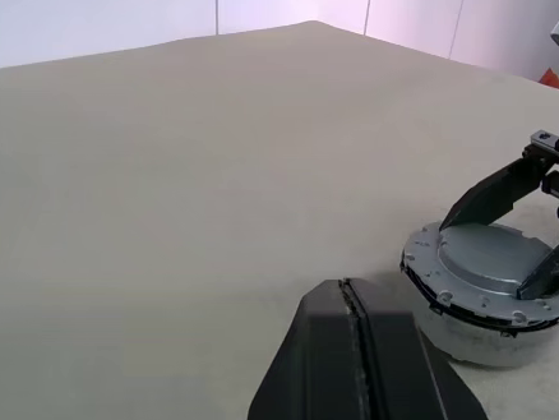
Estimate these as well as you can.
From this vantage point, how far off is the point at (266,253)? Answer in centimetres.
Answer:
around 33.6 cm
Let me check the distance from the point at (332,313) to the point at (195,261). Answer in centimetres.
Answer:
around 25.8 cm
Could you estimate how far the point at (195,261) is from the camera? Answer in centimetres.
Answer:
around 32.5 cm
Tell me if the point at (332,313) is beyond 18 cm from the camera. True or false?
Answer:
false
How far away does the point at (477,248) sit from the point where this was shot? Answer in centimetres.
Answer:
around 26.6 cm
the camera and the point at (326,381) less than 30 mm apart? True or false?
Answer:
false
